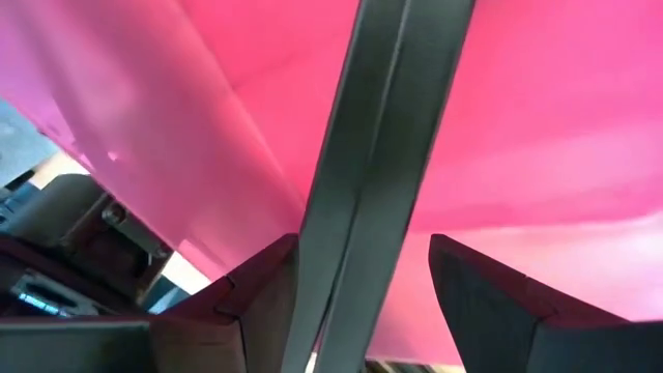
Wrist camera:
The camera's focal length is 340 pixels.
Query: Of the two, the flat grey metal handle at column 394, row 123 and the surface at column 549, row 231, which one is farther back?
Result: The surface at column 549, row 231 is deeper.
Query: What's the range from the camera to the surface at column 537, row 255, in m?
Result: Looks like 0.189 meters.
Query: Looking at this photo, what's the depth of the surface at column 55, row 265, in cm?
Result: Roughly 11.2 centimeters.
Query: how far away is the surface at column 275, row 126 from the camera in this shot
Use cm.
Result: Close to 16.4 centimeters.
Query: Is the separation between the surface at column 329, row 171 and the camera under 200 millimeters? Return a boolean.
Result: True
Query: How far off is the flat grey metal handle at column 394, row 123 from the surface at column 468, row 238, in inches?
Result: Estimated: 4.8 inches.
